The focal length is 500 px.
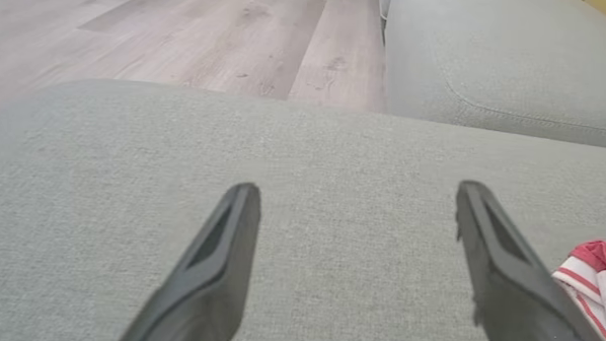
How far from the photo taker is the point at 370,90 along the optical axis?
149.2 cm

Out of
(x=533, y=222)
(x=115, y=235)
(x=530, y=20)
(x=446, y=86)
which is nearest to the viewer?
(x=115, y=235)

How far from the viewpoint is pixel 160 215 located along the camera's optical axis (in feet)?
1.045

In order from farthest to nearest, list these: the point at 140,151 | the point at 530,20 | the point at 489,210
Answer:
the point at 530,20
the point at 140,151
the point at 489,210

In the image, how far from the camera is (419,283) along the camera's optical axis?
0.281 m

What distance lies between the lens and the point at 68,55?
1.472m

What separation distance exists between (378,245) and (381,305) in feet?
0.156

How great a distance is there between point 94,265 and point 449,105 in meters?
0.526

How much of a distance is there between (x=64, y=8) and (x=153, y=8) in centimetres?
30.4

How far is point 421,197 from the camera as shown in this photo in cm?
35.2

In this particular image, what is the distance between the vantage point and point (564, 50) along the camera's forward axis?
2.588 feet

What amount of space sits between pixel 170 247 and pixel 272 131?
16.2 cm

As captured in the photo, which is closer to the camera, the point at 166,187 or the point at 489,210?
the point at 489,210

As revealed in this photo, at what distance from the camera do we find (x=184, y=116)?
0.441 meters

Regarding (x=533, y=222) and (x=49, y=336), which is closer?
(x=49, y=336)

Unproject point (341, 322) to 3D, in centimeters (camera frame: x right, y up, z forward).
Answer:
(2.0, -7.8, 25.6)

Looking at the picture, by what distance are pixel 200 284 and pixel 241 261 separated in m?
0.012

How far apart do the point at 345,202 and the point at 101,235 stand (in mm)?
151

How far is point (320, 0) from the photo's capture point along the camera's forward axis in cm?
235.5

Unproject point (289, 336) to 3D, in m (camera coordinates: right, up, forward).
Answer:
(-0.006, -0.082, 0.248)

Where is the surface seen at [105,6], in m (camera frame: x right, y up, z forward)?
(-0.725, 0.608, 1.888)

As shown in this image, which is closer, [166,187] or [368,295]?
[368,295]

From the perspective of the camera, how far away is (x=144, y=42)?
1628mm
